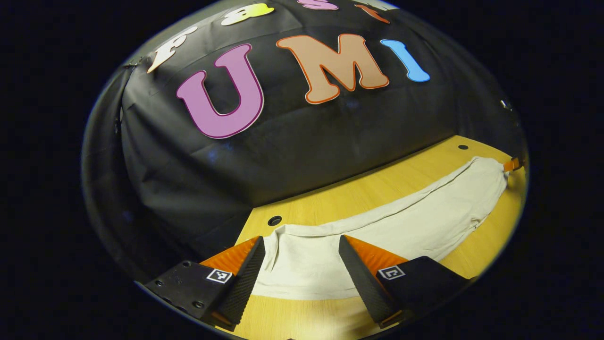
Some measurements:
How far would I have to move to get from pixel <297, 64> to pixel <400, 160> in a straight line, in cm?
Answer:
Best guess: 55.0 centimetres.
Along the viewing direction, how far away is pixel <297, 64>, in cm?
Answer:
Pixel <297, 64> sits about 32.8 centimetres away.
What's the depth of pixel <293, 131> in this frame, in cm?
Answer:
It's 43.8 centimetres away.
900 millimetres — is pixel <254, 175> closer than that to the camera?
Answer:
yes
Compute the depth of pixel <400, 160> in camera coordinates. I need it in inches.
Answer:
I'd say 20.7 inches.
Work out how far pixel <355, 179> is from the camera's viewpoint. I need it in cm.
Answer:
Roughly 54.3 centimetres.
